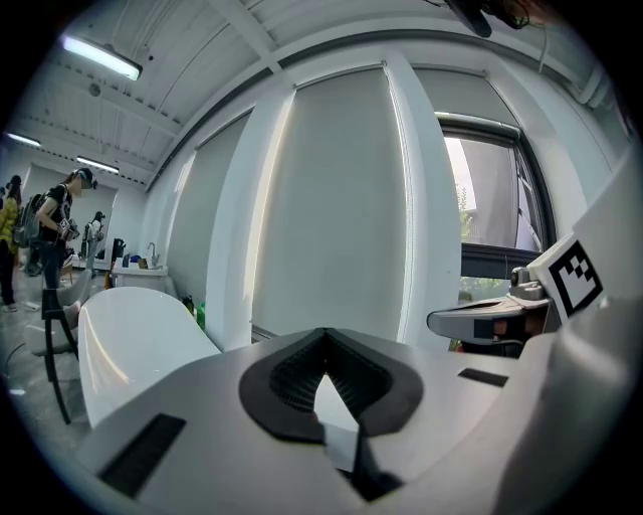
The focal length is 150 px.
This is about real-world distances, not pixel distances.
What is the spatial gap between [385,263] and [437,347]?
33.3cm

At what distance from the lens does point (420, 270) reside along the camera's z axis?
1.253 feet

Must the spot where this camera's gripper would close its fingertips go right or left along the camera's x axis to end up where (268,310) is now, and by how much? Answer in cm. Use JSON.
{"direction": "left", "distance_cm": 28.9}

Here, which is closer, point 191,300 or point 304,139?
point 304,139

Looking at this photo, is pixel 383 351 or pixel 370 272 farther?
pixel 370 272

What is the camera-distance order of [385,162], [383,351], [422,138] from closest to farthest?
1. [383,351]
2. [422,138]
3. [385,162]

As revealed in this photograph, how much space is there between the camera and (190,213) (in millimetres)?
1267

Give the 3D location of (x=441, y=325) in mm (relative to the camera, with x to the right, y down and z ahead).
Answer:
(130, 76, 131)

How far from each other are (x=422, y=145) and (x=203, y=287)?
1.566 m

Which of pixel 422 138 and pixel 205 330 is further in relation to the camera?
pixel 205 330

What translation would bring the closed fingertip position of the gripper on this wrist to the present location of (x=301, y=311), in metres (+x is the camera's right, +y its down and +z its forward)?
(-0.101, 0.203, 0.559)

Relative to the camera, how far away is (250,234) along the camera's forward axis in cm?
78.7

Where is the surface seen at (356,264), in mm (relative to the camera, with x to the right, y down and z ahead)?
(136, 34, 597)

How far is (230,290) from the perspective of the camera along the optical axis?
0.687 meters

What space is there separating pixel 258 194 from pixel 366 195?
23.51 inches

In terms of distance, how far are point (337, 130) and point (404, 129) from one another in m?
0.380

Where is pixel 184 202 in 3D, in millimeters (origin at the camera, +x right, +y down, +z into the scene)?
(-1649, -634, 1387)

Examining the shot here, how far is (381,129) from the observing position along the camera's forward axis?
615mm

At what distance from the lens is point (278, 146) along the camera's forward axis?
2.897 ft

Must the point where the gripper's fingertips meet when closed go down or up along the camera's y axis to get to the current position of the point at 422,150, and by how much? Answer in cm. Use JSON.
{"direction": "up", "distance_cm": 38.8}

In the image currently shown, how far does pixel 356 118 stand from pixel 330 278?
89.5 cm

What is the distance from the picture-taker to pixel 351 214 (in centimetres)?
62.9

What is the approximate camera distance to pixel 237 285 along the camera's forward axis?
724 mm

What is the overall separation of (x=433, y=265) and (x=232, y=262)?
81.6 centimetres

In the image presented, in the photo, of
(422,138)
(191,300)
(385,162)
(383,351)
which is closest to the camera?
(383,351)

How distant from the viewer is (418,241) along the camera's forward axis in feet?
1.356

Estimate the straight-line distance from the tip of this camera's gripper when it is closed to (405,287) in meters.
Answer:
0.502
